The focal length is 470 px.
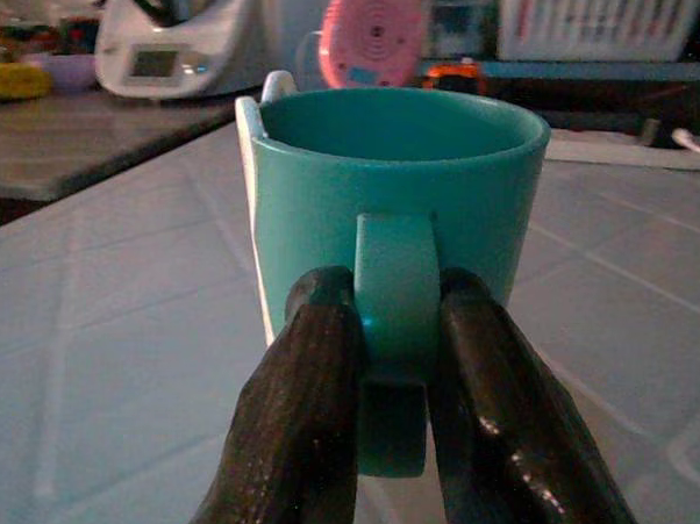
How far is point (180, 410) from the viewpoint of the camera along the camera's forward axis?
7.91 inches

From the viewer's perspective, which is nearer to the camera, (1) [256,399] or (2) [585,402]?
(1) [256,399]

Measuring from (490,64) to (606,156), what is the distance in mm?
205

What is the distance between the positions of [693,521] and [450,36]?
60.7 centimetres

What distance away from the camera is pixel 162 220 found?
38.4 centimetres

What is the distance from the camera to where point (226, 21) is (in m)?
0.787

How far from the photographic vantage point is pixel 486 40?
2.029 ft

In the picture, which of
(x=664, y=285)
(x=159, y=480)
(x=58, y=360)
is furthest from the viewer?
(x=664, y=285)

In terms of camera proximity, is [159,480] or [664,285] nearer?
[159,480]

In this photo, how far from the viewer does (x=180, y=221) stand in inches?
14.97

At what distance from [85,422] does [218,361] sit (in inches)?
2.36

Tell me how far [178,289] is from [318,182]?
214mm

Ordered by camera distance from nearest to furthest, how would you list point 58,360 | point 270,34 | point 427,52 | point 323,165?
point 323,165, point 58,360, point 427,52, point 270,34

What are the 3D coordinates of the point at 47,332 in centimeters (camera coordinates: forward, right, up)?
(25.0, -16.2, -3.8)

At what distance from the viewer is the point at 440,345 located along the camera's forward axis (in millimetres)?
76

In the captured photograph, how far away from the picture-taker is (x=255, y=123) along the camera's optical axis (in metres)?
0.118

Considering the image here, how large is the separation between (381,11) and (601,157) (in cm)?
31.3

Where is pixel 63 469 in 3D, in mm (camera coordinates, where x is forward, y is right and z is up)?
(175, -108, -78)

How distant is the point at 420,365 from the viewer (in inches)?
3.07

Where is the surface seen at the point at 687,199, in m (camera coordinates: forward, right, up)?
(0.401, 0.288, 0.053)

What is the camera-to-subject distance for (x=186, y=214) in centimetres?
39.3

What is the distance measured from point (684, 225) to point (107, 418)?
39.9cm

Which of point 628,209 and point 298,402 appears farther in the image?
point 628,209
